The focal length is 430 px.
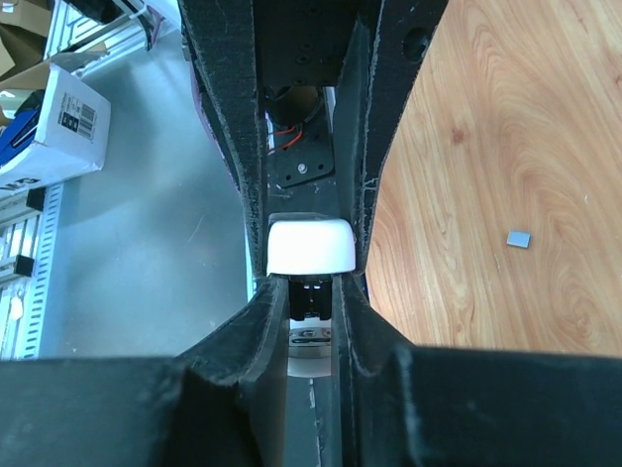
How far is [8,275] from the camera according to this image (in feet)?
2.035

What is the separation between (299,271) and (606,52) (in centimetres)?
41.4

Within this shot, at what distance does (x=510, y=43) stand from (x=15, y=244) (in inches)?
29.65

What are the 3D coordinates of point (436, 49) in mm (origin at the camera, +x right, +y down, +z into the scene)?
(138, -202, 463)

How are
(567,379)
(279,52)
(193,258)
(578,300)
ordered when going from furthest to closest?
(193,258)
(578,300)
(279,52)
(567,379)

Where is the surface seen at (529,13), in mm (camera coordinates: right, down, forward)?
(223, -225, 430)

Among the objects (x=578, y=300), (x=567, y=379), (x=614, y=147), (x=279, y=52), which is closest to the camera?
(x=567, y=379)

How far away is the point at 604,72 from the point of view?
0.380m

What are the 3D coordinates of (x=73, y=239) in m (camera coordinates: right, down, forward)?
(-0.349, 0.009, 0.620)

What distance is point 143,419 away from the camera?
3.2 centimetres

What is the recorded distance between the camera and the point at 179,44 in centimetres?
66.3

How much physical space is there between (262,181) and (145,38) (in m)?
0.692

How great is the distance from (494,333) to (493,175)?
0.144m

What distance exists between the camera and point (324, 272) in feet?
0.428

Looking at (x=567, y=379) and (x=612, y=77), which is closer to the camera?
(x=567, y=379)

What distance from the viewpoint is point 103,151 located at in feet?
2.113

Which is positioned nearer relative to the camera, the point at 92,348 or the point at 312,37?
the point at 312,37

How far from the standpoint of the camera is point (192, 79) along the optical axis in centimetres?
61.2

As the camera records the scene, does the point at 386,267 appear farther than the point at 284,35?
Yes

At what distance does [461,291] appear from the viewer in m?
0.373

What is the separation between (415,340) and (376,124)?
0.289 meters

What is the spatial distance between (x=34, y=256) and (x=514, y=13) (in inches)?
28.33

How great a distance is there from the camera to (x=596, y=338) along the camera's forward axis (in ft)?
1.051
